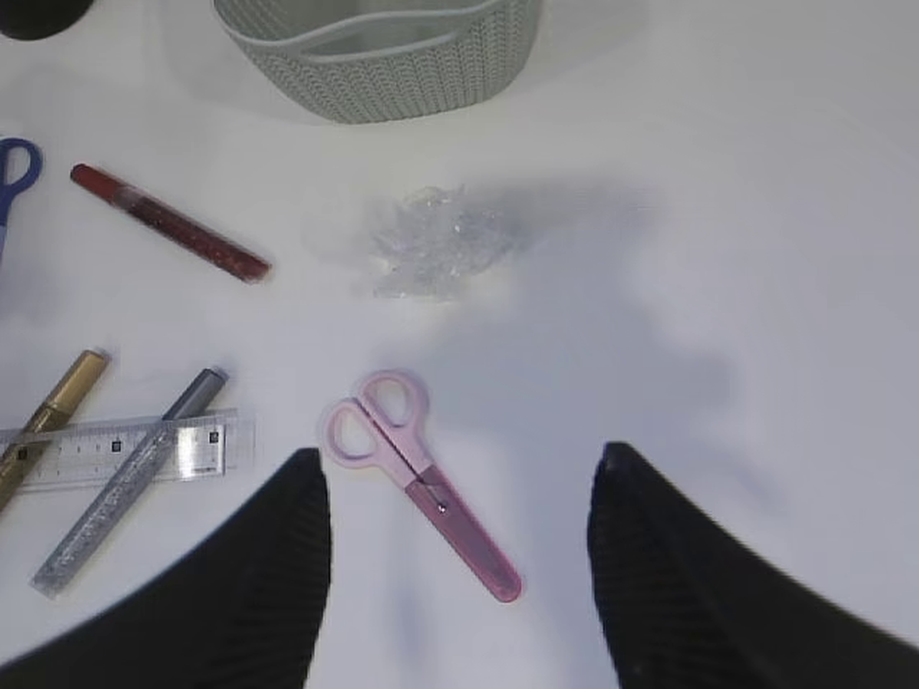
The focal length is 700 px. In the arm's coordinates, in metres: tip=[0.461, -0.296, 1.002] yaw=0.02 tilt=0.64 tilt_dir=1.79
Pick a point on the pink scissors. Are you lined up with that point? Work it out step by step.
Pink scissors: at (417, 483)
Going straight down, the gripper lands at: (511, 459)
Error right in the image ~ -0.045 m
Error up in the image ~ -0.011 m
Image right, in the arm's axes = (cos(yaw), sin(yaw)) = (cos(0.02), sin(0.02)) = (1.000, 0.020)
Image up, in the arm's axes = (-sin(yaw), cos(yaw)) = (-0.020, 1.000)
Move = error right * image right + error up * image up = -0.045 * (1.000, 0.020) + (-0.011) * (-0.020, 1.000) = (-0.045, -0.012) m
Target = tip + move = (0.461, -0.296) + (-0.045, -0.012) = (0.416, -0.308) m
Distance to move = sqrt((-0.045)**2 + (-0.012)**2) = 0.047 m
Lined up (within 0.02 m)? 0.047 >= 0.02, so no
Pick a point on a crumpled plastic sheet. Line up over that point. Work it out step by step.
Crumpled plastic sheet: at (432, 244)
Going straight down, the gripper lands at: (511, 459)
Error right in the image ~ -0.040 m
Error up in the image ~ 0.111 m
Image right, in the arm's axes = (cos(yaw), sin(yaw)) = (cos(0.02), sin(0.02)) = (1.000, 0.020)
Image up, in the arm's axes = (-sin(yaw), cos(yaw)) = (-0.020, 1.000)
Move = error right * image right + error up * image up = -0.040 * (1.000, 0.020) + 0.111 * (-0.020, 1.000) = (-0.042, 0.110) m
Target = tip + move = (0.461, -0.296) + (-0.042, 0.110) = (0.419, -0.186) m
Distance to move = sqrt((-0.042)**2 + 0.110**2) = 0.118 m
Lined up before the move (within 0.02 m)? 0.118 >= 0.02, so no
